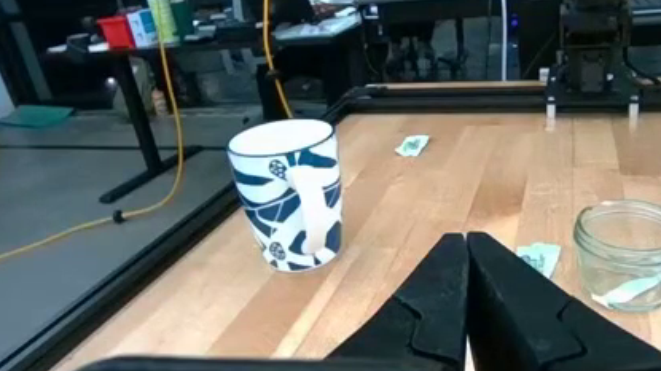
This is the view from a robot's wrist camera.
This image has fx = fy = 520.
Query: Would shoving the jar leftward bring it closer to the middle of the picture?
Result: yes
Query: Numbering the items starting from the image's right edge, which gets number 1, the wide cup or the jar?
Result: the jar
